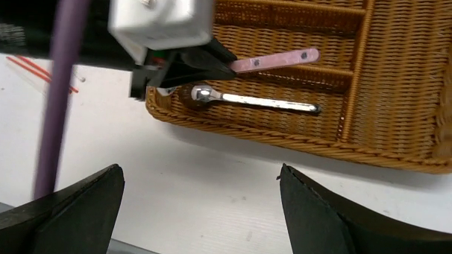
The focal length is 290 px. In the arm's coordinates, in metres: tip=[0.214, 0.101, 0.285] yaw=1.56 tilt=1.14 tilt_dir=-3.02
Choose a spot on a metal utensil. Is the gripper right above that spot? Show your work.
Metal utensil: at (195, 94)
Where the gripper would land: (262, 194)
Offset right in the image: about -0.093 m
Offset up in the image: about 0.147 m
Image right, in the arm's axes = (cos(yaw), sin(yaw)) = (cos(1.56), sin(1.56)) = (0.011, 1.000)
Image up, in the arm's axes = (-sin(yaw), cos(yaw)) = (-1.000, 0.011)
Move = offset right * image right + offset up * image up = -0.093 * (0.011, 1.000) + 0.147 * (-1.000, 0.011) = (-0.148, -0.091) m
New position = tip + move = (0.214, 0.101) + (-0.148, -0.091) = (0.066, 0.010) m
Distance to move = sqrt((-0.148)^2 + (-0.091)^2) = 0.174 m
Lined up (within 0.02 m)? 0.174 >= 0.02, so no
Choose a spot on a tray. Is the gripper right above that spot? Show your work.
Tray: at (366, 85)
Where the gripper would land: (262, 194)
Offset right in the image: about 0.144 m
Offset up in the image: about 0.142 m
Image right, in the arm's axes = (cos(yaw), sin(yaw)) = (cos(1.56), sin(1.56)) = (0.011, 1.000)
Image up, in the arm's axes = (-sin(yaw), cos(yaw)) = (-1.000, 0.011)
Move = offset right * image right + offset up * image up = 0.144 * (0.011, 1.000) + 0.142 * (-1.000, 0.011) = (-0.140, 0.146) m
New position = tip + move = (0.214, 0.101) + (-0.140, 0.146) = (0.074, 0.247) m
Distance to move = sqrt((-0.140)^2 + 0.146^2) = 0.202 m
Lined up (within 0.02 m)? 0.202 >= 0.02, so no
